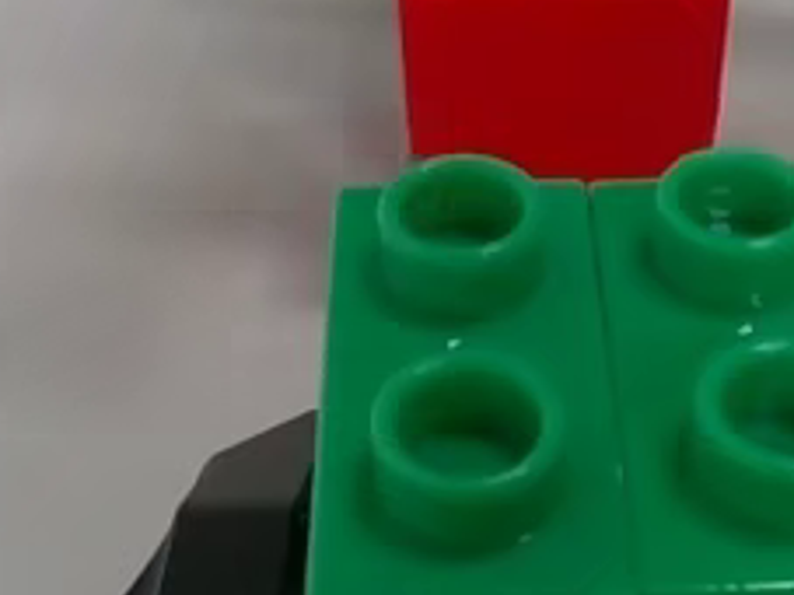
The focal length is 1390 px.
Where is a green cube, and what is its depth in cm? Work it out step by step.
Location: (466, 533)
Endpoints: (317, 484), (621, 478)
Apparent span = sqrt((621 - 317)**2 + (484 - 478)**2) = 304 px
Physical span ~ 1.5 cm
Distance = focal length * physical span / apparent span = 1390 * 1.5 / 304 = 6.9 cm
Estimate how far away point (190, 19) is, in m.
0.18
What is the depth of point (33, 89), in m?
0.17
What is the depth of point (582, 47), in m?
0.13
